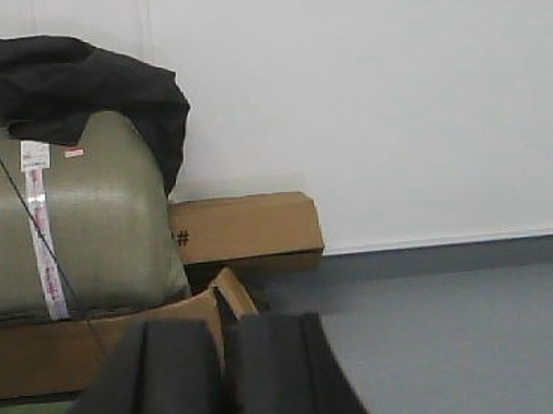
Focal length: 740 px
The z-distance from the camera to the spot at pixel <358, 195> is 248.5 centimeters.
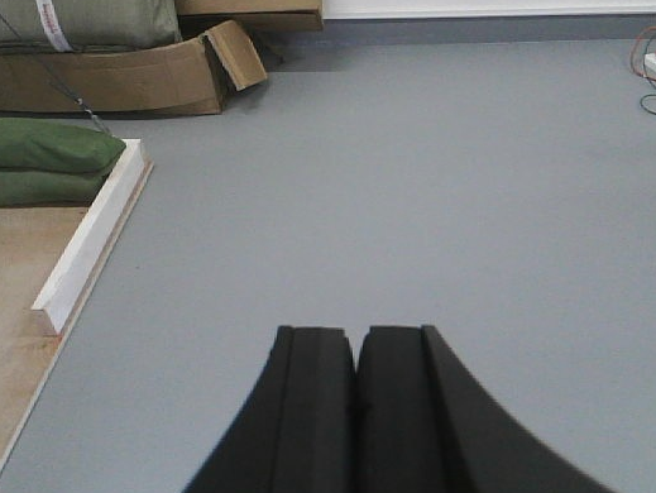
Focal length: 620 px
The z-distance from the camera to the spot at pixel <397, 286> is 141.9 centimeters.
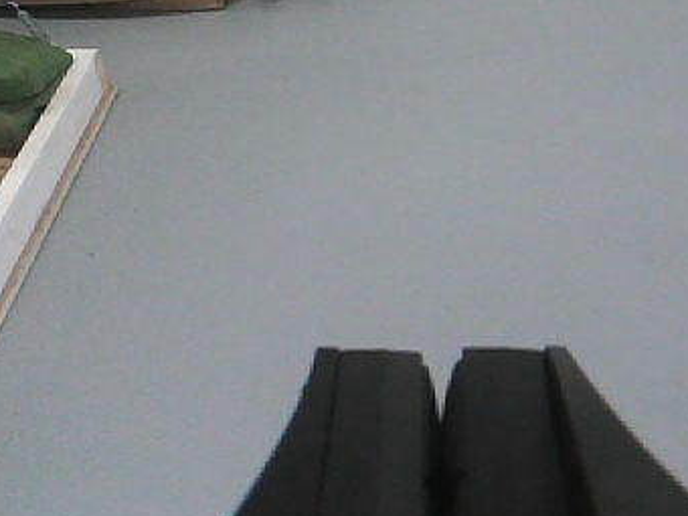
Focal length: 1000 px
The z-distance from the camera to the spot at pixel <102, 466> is 125.2 centimeters.
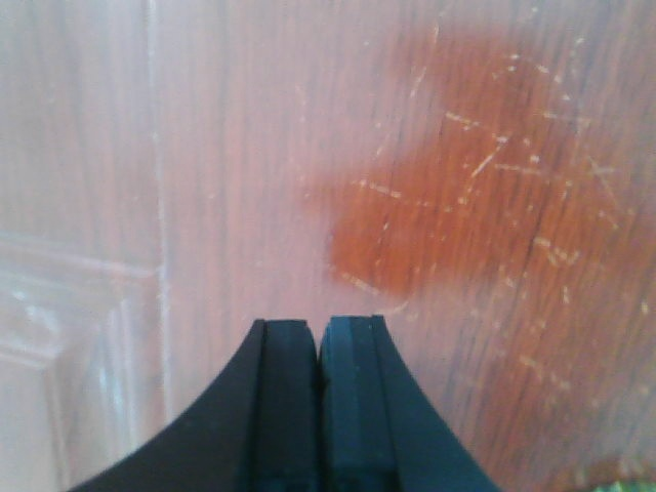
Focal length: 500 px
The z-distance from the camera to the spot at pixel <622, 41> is 12.3 centimeters.
